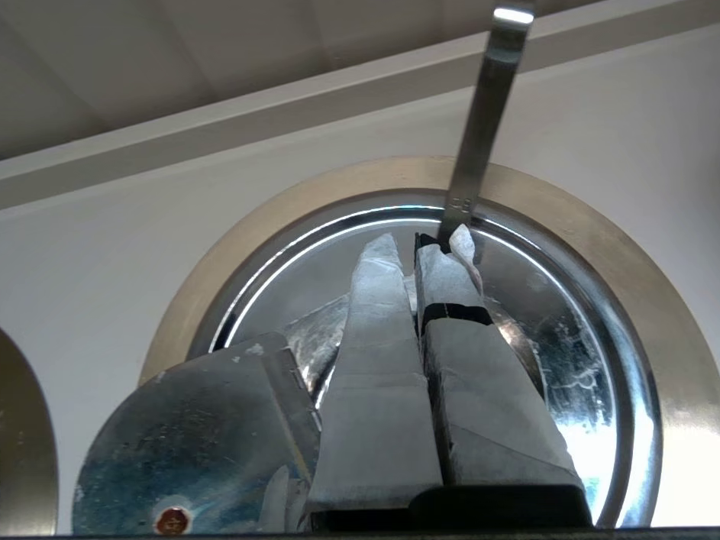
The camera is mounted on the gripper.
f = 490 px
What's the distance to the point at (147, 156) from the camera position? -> 0.320 metres
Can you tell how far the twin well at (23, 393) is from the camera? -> 0.288 metres
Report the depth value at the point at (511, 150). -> 0.295 metres
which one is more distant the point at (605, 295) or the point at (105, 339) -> the point at (105, 339)
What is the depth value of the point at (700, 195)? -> 0.267 metres
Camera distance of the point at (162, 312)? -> 0.293 metres
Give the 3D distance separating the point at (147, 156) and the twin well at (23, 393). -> 0.160 metres
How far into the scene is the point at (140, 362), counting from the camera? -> 0.283 metres
